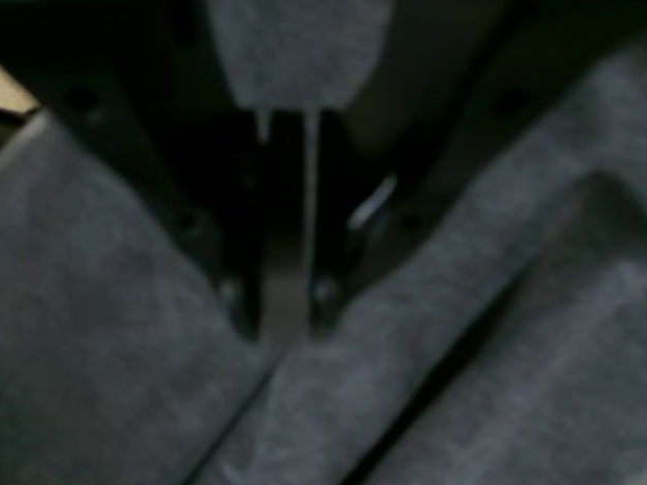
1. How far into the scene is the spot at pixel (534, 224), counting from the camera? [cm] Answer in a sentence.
From the viewpoint of this photo, the spot at pixel (534, 224) is 14.0 centimeters away.
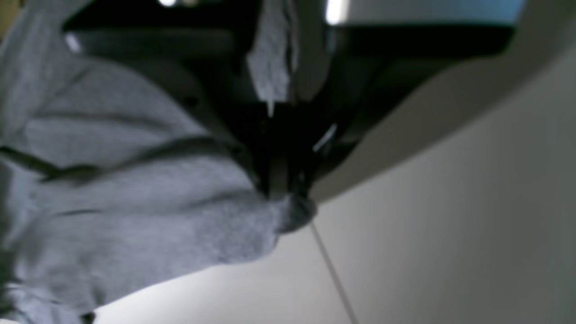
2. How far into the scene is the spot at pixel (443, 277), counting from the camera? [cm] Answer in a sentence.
From the viewpoint of this photo, the spot at pixel (443, 277) is 15.8 centimeters away.
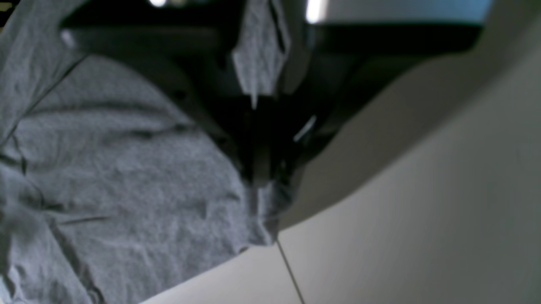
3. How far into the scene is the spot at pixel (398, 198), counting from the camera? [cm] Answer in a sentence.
From the viewpoint of this photo, the spot at pixel (398, 198) is 14.8 centimeters away.
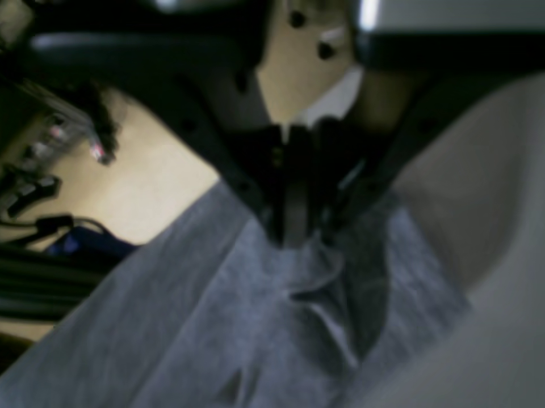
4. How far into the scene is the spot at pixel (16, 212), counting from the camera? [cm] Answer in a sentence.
From the viewpoint of this photo, the spot at pixel (16, 212) is 184.3 centimeters away.
